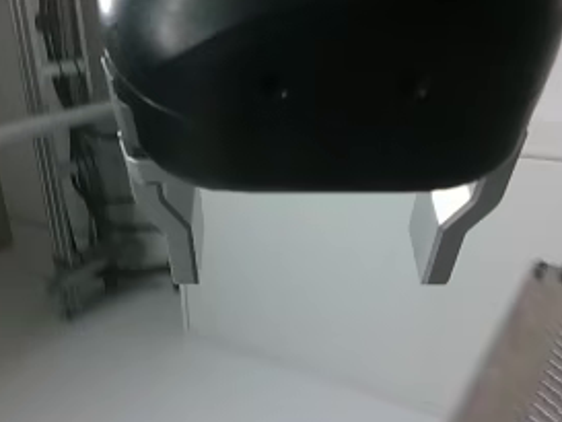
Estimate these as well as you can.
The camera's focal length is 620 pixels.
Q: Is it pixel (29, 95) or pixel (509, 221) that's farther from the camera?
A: Pixel (29, 95) is further away.
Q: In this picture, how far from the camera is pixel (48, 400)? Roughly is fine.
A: About 1.6m from the camera.
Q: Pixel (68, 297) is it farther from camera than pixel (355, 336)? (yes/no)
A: yes
